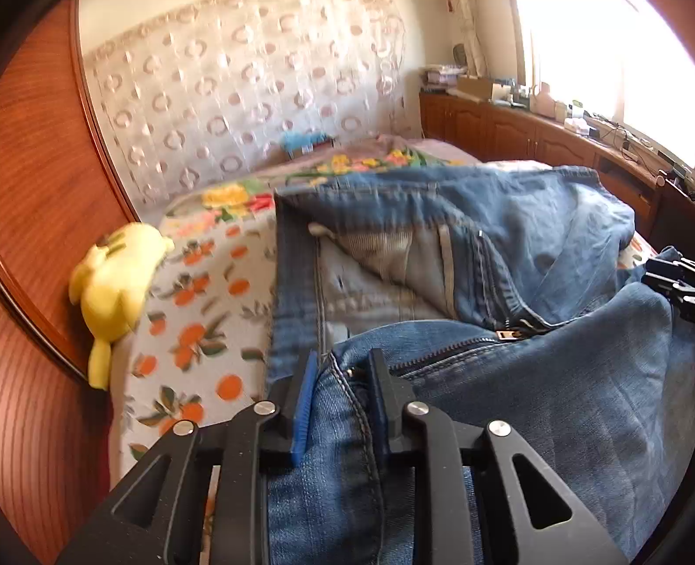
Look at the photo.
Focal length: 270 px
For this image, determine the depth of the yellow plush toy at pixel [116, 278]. 16.3 in
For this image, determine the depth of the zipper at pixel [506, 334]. 5.8 in
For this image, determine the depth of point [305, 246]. 9.3 in
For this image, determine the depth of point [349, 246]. 8.4 in
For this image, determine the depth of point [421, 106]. 71.7 in
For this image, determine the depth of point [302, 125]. 66.5 in
